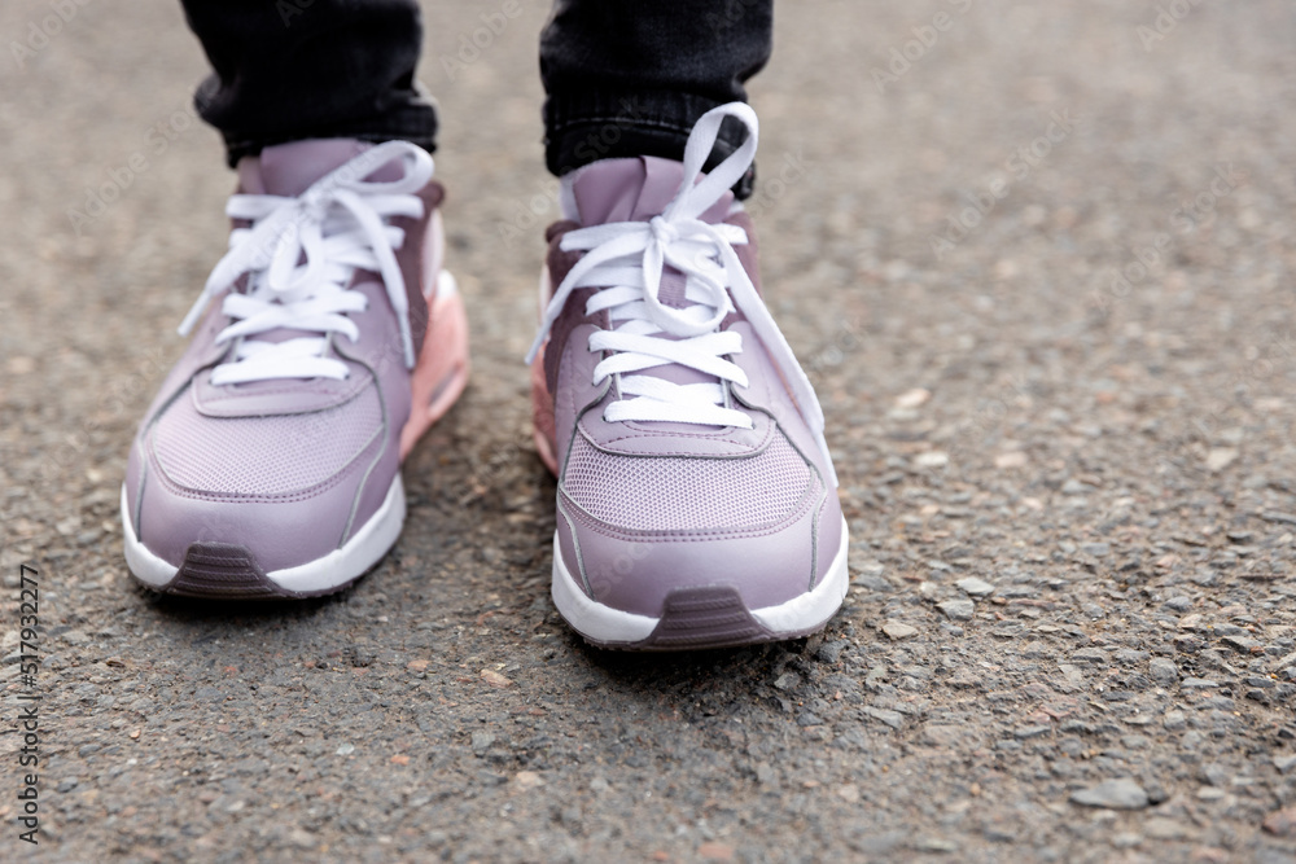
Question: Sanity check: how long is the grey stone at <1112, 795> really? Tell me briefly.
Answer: around 23 millimeters

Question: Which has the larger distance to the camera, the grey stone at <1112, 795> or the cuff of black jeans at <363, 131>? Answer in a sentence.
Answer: The cuff of black jeans is farther.

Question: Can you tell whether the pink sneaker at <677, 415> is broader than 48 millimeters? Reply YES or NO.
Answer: YES

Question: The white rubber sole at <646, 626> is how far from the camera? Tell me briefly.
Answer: Approximately 553 millimeters.

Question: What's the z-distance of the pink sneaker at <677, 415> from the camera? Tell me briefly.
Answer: Around 588 millimeters.

